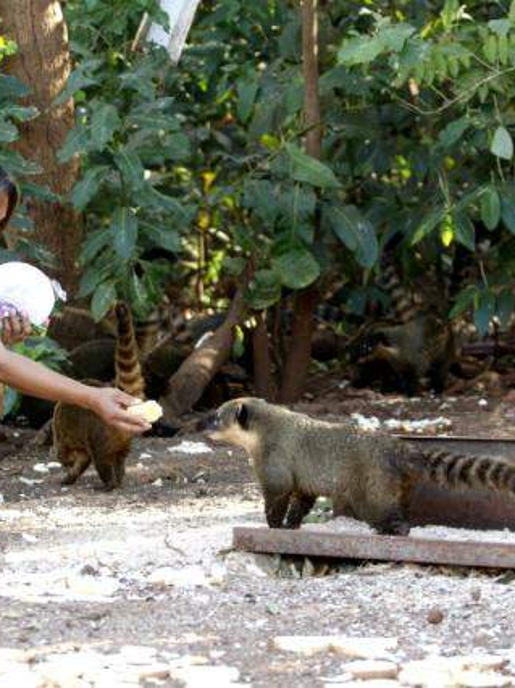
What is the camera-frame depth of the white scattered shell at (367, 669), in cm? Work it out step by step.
Edge pixels: (343, 669), (399, 669)
True span across the view ≈ 14.2 cm
Span in pixels = 399 − 343 = 56 px
Focal length ≈ 1660 px
Depth = focal length × true span ÷ span in pixels = 1660 × 14.2 ÷ 56 = 420.9 cm
